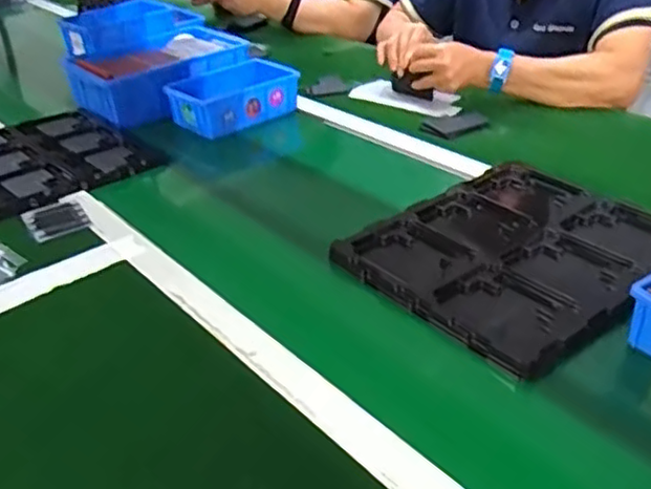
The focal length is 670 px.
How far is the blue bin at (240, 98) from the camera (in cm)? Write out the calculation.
Edge pixels: (171, 118), (299, 78)
Actual size ~ 22.7 cm
Size in the image = sqrt((299 - 171)**2 + (118 - 78)**2) = 134 px
Depth = focal length * actual size / size in the image = 670 * 22.7 / 134 = 113.5 cm
